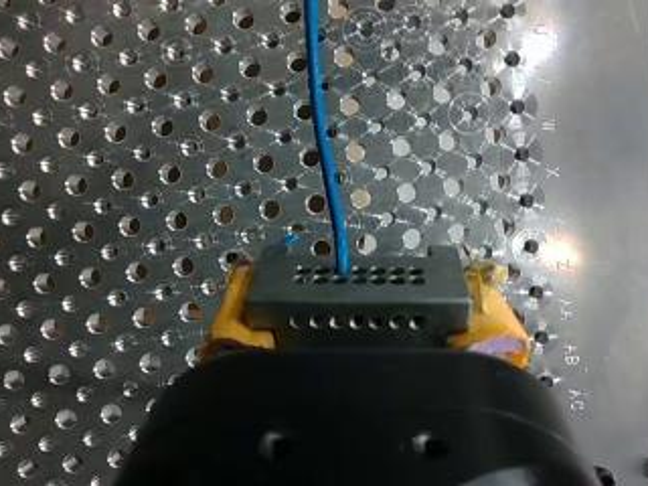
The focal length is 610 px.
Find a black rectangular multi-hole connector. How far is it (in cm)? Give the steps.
Position in the image: (397, 304)
Opposite edges: (248, 297), (468, 297)
Size in the image = 468 - 248 = 220 px
Actual size: about 4.3 cm
Depth = focal length * actual size / size in the image = 610 * 4.3 / 220 = 11.9 cm
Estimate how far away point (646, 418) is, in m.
0.281
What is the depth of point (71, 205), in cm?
27.2
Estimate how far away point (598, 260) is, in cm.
27.7
